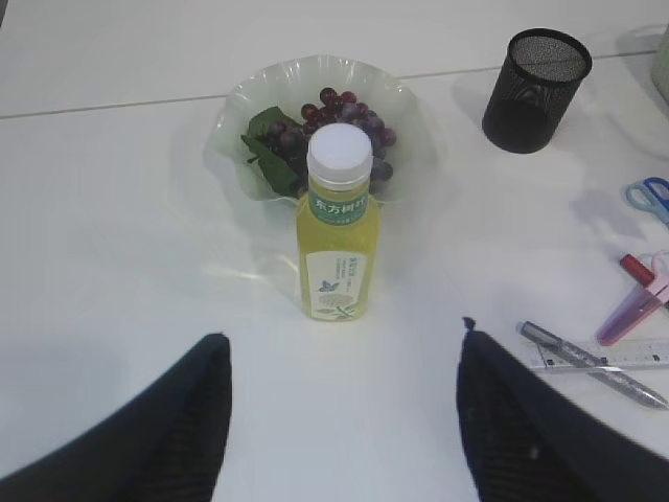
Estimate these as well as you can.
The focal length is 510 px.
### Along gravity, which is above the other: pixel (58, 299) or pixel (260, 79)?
pixel (260, 79)

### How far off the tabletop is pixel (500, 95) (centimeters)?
approximately 5.7 centimeters

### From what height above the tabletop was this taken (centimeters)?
approximately 43.7 centimeters

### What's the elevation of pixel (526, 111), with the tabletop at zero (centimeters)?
approximately 5.9 centimeters

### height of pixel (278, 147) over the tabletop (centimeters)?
approximately 5.5 centimeters

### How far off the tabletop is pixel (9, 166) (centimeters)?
approximately 0.0 centimeters

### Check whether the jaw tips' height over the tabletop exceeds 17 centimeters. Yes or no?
yes

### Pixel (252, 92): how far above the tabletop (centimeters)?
approximately 4.6 centimeters

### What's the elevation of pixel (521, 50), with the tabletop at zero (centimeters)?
approximately 8.9 centimeters

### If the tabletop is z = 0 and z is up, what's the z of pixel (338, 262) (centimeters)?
approximately 11.2 centimeters

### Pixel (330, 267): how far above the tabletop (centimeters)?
approximately 10.5 centimeters

